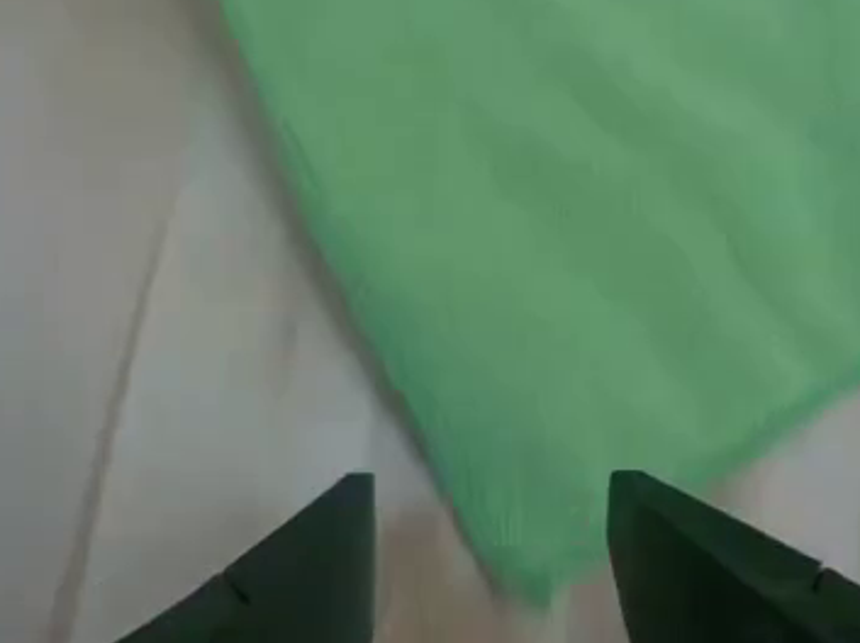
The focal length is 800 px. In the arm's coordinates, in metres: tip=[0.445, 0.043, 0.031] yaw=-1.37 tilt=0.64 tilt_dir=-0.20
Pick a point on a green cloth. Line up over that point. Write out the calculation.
Green cloth: pixel (688, 149)
Where the gripper would land: (407, 511)
Gap right in the picture ~ 0.065 m
Gap up in the picture ~ 0.083 m
Picture right, in the arm's axes = (cos(yaw), sin(yaw)) = (cos(-1.37), sin(-1.37)) = (0.199, -0.980)
Picture up, in the arm's axes = (-sin(yaw), cos(yaw)) = (0.980, 0.199)
Move = gap right * picture right + gap up * picture up = 0.065 * (0.199, -0.980) + 0.083 * (0.980, 0.199) = (0.094, -0.047) m
New position = tip + move = (0.445, 0.043) + (0.094, -0.047) = (0.539, -0.004) m
Distance to move = sqrt(0.094**2 + (-0.047)**2) = 0.105 m
Already lined up (within 0.02 m)? 0.105 >= 0.02, so no
